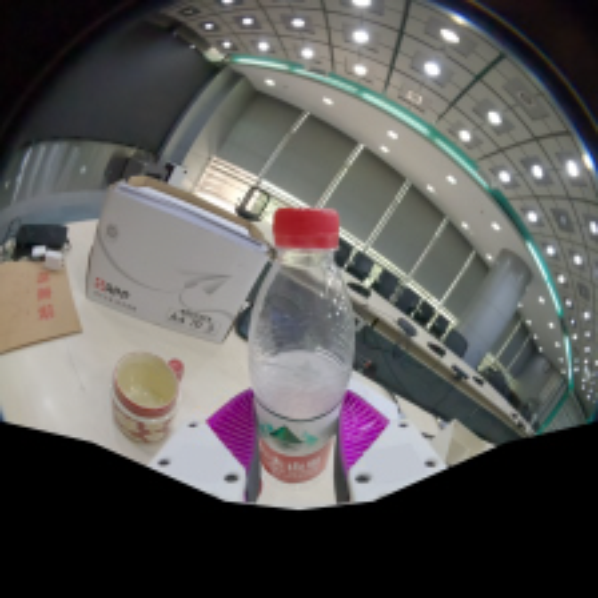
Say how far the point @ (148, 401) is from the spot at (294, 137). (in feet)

17.4ft

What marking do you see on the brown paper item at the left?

It has red characters printed on it.

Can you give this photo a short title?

Bottle Between the Gripper Fingers

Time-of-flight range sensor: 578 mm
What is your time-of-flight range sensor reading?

578 mm

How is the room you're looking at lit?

It is lit by many small, bright ceiling lights, along with a greenish light strip.

